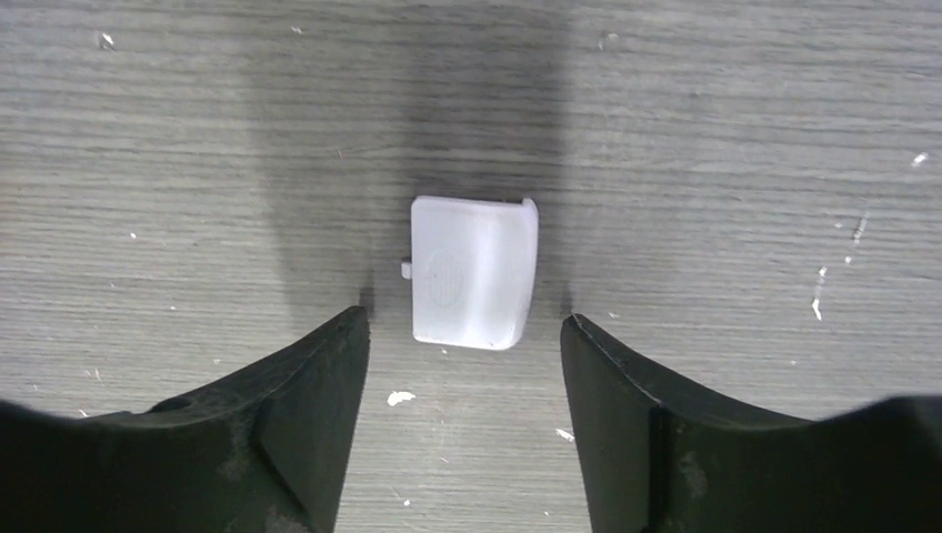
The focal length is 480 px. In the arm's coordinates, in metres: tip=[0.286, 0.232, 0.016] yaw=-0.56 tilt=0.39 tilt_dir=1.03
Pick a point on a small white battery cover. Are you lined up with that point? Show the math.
Small white battery cover: pixel (472, 273)
Spot straight below the gripper: (463, 322)
Error right in the image ~ 0.002 m
Error up in the image ~ 0.017 m
Image right, in the arm's axes = (cos(yaw), sin(yaw)) = (cos(-0.56), sin(-0.56)) = (0.847, -0.531)
Image up, in the arm's axes = (-sin(yaw), cos(yaw)) = (0.531, 0.847)
Move = error right * image right + error up * image up = 0.002 * (0.847, -0.531) + 0.017 * (0.531, 0.847) = (0.011, 0.013) m
New position = tip + move = (0.286, 0.232) + (0.011, 0.013) = (0.297, 0.245) m
Distance to move = sqrt(0.011**2 + 0.013**2) = 0.017 m
Lined up (within 0.02 m)? 0.017 < 0.02, so yes
